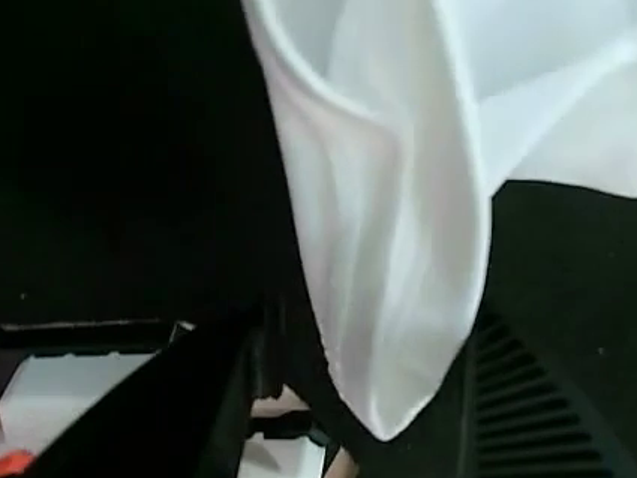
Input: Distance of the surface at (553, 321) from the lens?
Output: 16.7 cm
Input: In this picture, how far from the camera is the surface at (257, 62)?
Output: 12.9 cm
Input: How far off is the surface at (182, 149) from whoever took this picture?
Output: 14.7 cm
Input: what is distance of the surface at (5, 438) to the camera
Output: 22.8 cm
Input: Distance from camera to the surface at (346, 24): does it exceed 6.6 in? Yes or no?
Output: No
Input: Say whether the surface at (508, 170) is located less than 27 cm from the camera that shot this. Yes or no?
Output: Yes
